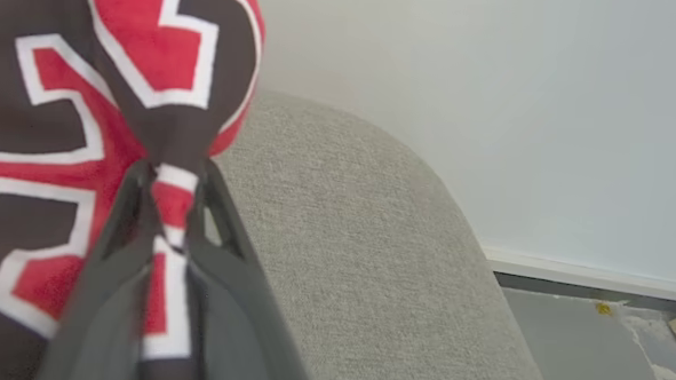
Range to the point at (416, 279), in inches? Answer: about 10.3 inches
does the point at (514, 163) sit further than 50 inches away from the lens
Write 1 for yes and 0 for no. Answer: 0
Distance of the point at (476, 117) from the lens, in inches? Answer: about 20.1 inches
Is it more than 5.4 inches from the camera to the point at (422, 353)? Write 1 for yes and 0 for no. Answer: 1
please estimate depth for the point at (482, 55)
[inches] Answer: about 18.1 inches
Give the depth of the point at (344, 290) relative to the camera. [inches] Answer: about 9.1 inches
